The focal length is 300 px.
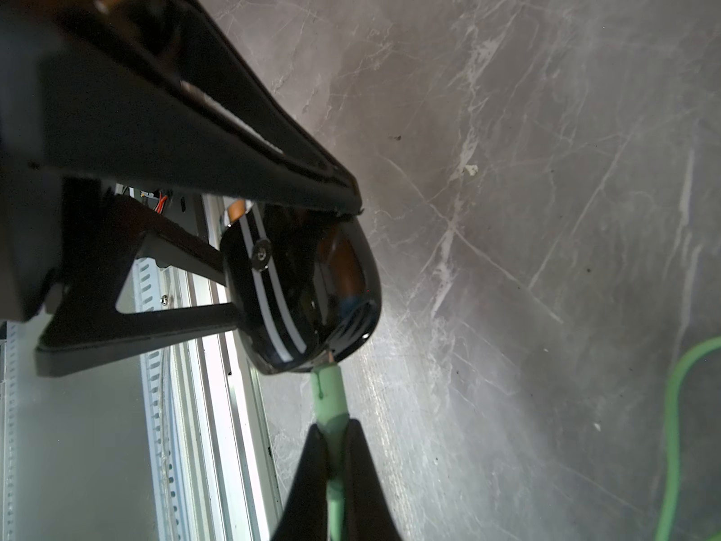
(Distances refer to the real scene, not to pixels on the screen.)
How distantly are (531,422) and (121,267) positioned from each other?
7.73 inches

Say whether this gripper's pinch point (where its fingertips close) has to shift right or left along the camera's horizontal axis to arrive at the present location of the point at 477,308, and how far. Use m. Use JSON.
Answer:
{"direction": "right", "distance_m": 0.073}

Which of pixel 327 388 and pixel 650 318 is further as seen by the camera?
pixel 650 318

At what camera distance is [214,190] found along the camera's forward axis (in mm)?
64

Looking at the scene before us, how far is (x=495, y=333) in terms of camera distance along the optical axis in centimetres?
17.4

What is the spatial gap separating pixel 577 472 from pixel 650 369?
0.056m

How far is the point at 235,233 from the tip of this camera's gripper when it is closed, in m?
0.070

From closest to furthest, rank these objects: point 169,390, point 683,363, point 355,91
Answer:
point 683,363 → point 355,91 → point 169,390

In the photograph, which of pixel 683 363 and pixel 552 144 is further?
pixel 552 144

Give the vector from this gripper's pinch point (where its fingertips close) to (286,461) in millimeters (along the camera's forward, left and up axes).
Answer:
(124, 48, -81)

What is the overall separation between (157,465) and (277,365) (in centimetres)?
29.0

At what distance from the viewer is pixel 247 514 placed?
9.11 inches

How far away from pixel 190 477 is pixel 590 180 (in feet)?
1.158

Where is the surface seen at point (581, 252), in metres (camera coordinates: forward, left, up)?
(0.162, -0.110, 0.009)

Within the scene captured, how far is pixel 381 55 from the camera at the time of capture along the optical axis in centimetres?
21.8

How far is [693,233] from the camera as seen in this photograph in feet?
0.480

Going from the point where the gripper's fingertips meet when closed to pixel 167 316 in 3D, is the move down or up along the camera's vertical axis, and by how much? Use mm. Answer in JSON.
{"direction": "up", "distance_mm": 34}

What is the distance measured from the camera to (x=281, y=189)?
0.074 m

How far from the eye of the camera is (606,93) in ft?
0.535

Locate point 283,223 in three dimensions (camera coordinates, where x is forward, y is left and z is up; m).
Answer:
(0.093, 0.025, 0.014)

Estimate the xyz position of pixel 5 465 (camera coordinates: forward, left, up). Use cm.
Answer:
(42.3, 54.1, -27.6)

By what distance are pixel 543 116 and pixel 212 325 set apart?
194 millimetres

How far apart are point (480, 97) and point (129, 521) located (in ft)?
1.503

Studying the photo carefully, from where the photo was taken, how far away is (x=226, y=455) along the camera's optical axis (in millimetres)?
246

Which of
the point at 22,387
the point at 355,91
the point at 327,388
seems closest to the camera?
the point at 327,388

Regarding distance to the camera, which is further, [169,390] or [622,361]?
[169,390]

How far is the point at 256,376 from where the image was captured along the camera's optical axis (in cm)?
24.4
